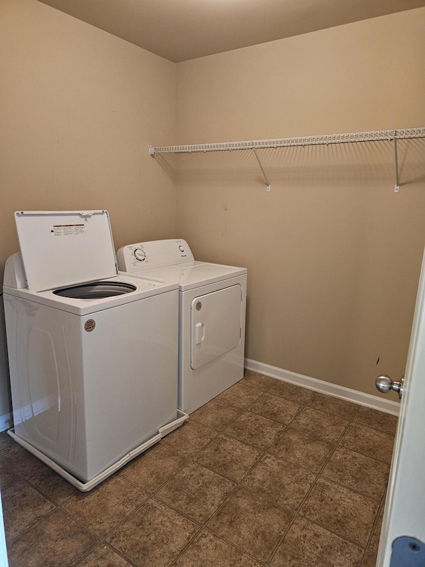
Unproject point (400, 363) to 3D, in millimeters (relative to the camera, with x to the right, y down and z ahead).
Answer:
(1166, 494, 2326)

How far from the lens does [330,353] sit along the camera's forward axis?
8.41 feet

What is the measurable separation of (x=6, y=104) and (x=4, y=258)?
2.63ft

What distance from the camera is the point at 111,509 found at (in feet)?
5.25

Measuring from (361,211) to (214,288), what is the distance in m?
1.02

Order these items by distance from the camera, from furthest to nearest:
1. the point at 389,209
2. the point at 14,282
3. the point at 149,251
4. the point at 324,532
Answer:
the point at 149,251
the point at 389,209
the point at 14,282
the point at 324,532

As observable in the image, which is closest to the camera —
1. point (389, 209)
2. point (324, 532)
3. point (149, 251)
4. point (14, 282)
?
point (324, 532)

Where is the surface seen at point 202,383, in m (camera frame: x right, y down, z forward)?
(-0.07, 0.64, 2.40)

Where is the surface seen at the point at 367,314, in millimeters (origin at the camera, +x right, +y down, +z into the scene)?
(982, 193, 2379)

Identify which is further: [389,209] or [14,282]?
[389,209]

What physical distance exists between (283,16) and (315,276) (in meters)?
1.54

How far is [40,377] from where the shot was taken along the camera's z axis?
182 centimetres

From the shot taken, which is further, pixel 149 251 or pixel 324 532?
pixel 149 251

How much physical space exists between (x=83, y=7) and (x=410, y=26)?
1771 mm

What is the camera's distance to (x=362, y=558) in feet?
4.60

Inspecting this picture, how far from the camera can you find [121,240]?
2.69 metres

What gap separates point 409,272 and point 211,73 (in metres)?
1.95

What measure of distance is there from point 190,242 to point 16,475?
1.96m

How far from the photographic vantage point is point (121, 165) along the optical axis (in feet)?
8.55

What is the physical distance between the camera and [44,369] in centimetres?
179

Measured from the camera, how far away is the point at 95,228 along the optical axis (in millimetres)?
2191

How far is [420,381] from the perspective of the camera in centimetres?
46

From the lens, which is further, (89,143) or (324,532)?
(89,143)
